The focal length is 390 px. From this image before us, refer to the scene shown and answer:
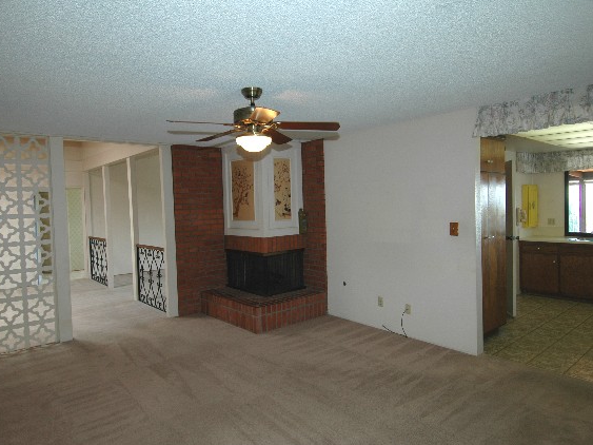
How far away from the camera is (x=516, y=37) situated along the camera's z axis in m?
2.17

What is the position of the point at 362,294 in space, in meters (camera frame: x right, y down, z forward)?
(0.83, 0.90, 4.96)

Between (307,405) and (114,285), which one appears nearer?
(307,405)

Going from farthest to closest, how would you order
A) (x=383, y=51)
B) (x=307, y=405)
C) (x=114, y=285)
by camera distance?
(x=114, y=285) > (x=307, y=405) > (x=383, y=51)

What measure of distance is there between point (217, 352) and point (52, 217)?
248 centimetres

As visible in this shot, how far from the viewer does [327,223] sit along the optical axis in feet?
17.5

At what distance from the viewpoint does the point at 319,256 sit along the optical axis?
547 centimetres

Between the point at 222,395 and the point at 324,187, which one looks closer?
the point at 222,395

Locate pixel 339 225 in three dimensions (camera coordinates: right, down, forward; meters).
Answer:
(0.56, 0.03, 5.17)

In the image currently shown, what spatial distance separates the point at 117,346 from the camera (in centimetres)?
434

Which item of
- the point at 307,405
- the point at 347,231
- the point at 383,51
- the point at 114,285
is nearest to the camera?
the point at 383,51

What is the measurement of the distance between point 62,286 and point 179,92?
301 cm

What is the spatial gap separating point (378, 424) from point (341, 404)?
35 centimetres

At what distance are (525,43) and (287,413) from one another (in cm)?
286

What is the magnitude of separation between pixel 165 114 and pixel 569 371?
4.31 meters

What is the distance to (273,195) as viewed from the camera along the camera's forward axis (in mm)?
5207

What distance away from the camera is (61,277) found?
4520 mm

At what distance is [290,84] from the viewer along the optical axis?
2.81 meters

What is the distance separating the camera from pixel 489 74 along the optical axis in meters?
2.79

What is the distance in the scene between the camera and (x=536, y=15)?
6.26 ft

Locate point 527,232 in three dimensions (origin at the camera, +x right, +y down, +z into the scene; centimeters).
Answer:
(389, 17, 677)

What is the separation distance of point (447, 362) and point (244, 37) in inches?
132

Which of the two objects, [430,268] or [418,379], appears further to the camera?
[430,268]
